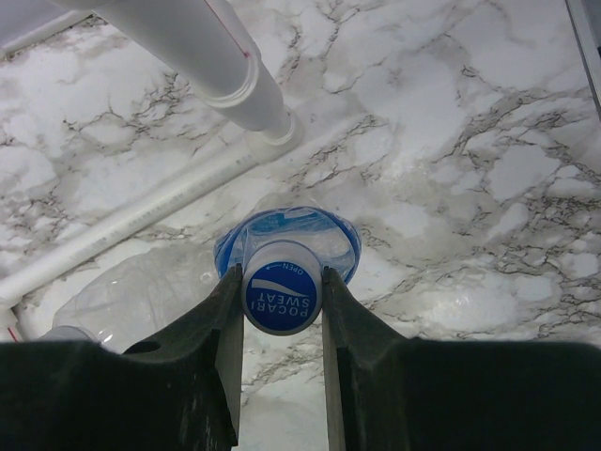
the blue label span across (millimetres) = 25
depth to the blue-labelled bottle (millimetres) = 141
the blue label depth from viewpoint (millimetres) = 130
